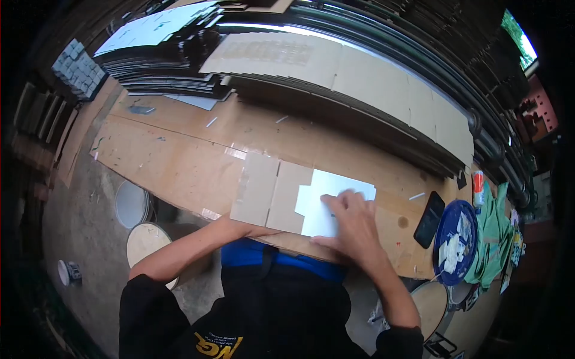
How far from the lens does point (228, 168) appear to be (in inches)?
16.39

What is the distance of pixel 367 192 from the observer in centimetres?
40.2

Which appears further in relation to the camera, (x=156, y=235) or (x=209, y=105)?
(x=156, y=235)

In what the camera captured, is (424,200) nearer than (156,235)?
Yes

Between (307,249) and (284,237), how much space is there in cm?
5.8

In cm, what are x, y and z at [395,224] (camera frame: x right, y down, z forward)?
(29.3, 10.9, 40.9)

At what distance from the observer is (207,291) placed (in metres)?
1.019

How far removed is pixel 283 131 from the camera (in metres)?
0.448

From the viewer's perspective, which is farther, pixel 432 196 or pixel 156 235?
pixel 156 235

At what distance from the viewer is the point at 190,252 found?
304mm

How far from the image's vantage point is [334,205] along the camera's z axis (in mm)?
329

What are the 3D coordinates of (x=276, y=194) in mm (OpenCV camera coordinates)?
(-15, 23, 371)

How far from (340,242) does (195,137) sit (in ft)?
1.386

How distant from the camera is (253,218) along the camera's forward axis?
350 millimetres

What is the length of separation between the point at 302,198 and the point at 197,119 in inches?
14.21

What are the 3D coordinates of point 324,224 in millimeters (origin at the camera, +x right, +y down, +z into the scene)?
(86, 87, 374)

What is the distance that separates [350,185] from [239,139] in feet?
0.937

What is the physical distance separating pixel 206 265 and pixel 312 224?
0.994 m

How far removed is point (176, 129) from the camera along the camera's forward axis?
44.6cm

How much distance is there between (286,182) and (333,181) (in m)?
0.104

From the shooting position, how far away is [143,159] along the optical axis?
42.2 cm
